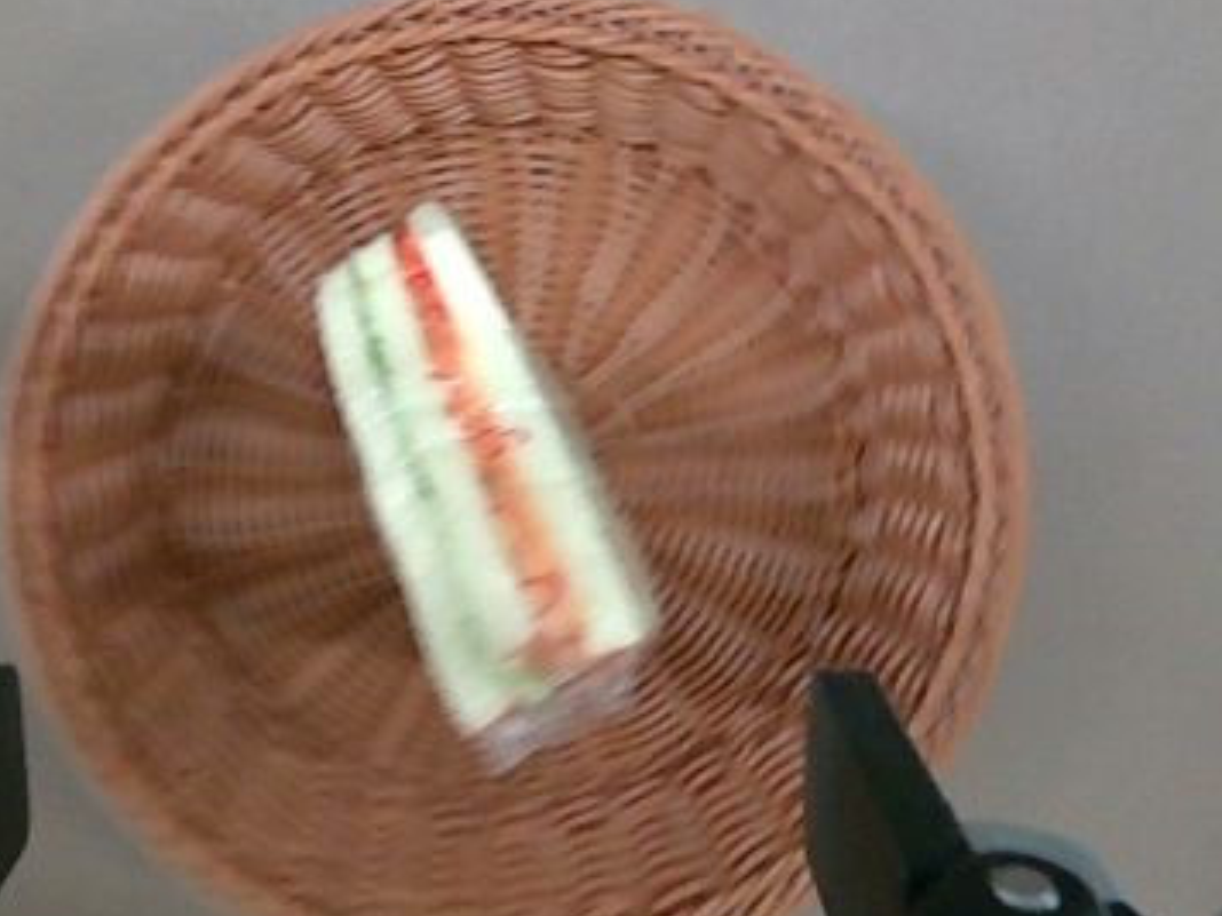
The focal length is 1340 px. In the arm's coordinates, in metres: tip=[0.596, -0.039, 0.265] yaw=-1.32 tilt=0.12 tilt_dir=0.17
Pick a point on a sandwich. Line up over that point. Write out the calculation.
Sandwich: pixel (485, 471)
Where the gripper would land: (466, 441)
Offset right in the image ≈ 0.005 m
Offset up in the image ≈ -0.006 m
Image right, in the arm's axes = (cos(yaw), sin(yaw)) = (cos(-1.32), sin(-1.32)) = (0.248, -0.969)
Image up, in the arm's axes = (-sin(yaw), cos(yaw)) = (0.969, 0.248)
Move = offset right × image right + offset up × image up = 0.005 × (0.248, -0.969) + (-0.006) × (0.969, 0.248) = (-0.005, -0.006) m
Target = tip + move = (0.596, -0.039) + (-0.005, -0.006) = (0.591, -0.045) m
Distance to move = √((-0.005)² + (-0.006)²) = 0.008 m
Lined up before moving (within 0.02 m)? 0.008 < 0.02, so yes
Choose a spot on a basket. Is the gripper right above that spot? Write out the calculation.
Basket: pixel (173, 451)
Where the gripper would land: (466, 441)
Offset right in the image ≈ -0.094 m
Offset up in the image ≈ -0.016 m
Image right, in the arm's axes = (cos(yaw), sin(yaw)) = (cos(-1.32), sin(-1.32)) = (0.248, -0.969)
Image up, in the arm's axes = (-sin(yaw), cos(yaw)) = (0.969, 0.248)
Move = offset right × image right + offset up × image up = -0.094 × (0.248, -0.969) + (-0.016) × (0.969, 0.248) = (-0.039, 0.087) m
Target = tip + move = (0.596, -0.039) + (-0.039, 0.087) = (0.557, 0.048) m
Distance to move = √((-0.039)² + 0.087²) = 0.095 m
Lined up (within 0.02 m)? 0.095 ≥ 0.02, so no
